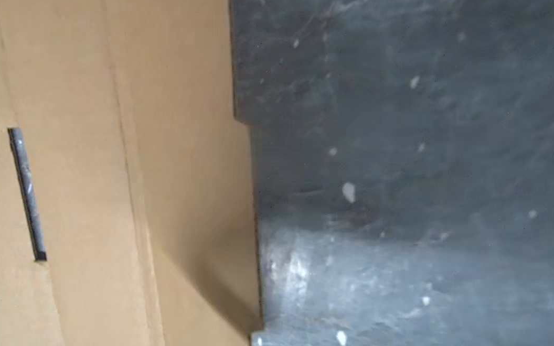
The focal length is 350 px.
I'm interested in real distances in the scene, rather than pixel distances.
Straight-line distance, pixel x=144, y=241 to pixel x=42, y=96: 6.9 cm.
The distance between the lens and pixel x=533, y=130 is 12.9 cm.
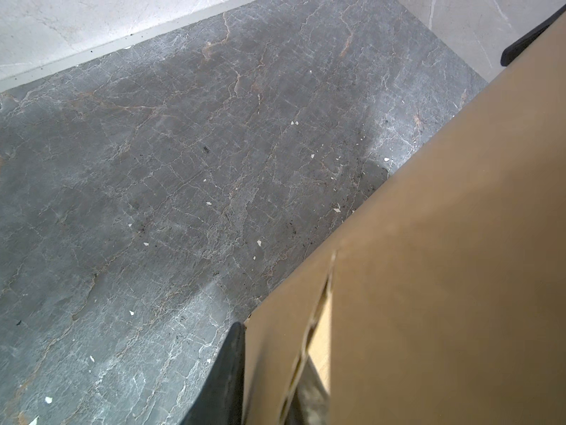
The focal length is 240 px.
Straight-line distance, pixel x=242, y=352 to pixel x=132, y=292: 17.8 cm.
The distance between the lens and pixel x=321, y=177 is 32.0 cm.
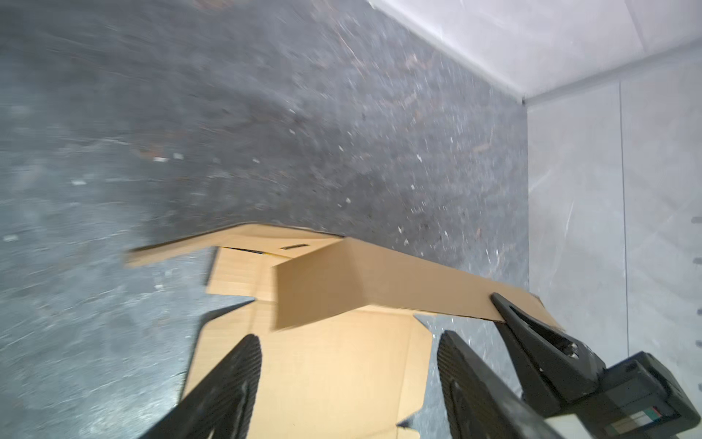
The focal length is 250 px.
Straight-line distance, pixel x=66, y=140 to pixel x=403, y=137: 39.4 cm.
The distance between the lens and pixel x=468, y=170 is 53.0 cm.
